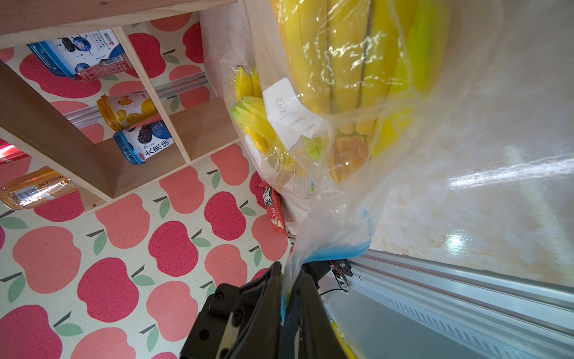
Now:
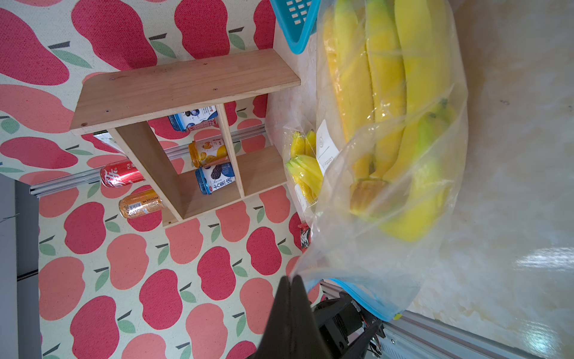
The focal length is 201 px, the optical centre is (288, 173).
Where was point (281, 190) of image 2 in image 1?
[236, 149]
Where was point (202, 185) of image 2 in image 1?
[129, 154]
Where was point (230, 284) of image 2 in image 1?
[192, 258]
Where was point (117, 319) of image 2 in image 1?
[54, 326]
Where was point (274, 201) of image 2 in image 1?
[230, 162]
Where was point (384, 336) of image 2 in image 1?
[351, 274]
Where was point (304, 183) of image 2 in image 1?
[256, 133]
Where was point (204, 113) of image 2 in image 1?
[101, 47]
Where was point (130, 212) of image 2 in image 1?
[23, 201]
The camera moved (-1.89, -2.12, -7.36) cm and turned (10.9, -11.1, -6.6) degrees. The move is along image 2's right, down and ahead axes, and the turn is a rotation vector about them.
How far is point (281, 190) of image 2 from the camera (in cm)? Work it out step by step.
Same point in image 1: (236, 149)
Lens distortion: small
Corrected for the turn = (236, 149) rotated by (-10.9, 11.1, 6.6) degrees = (277, 184)
Shift in y = 184 − 190 = -6 px, too small to triangulate
Depth ≈ 99.6 cm
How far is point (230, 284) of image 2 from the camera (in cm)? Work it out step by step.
Same point in image 1: (192, 258)
Lens distortion: small, but non-square pixels can throw off triangulation
Depth ≈ 81.7 cm
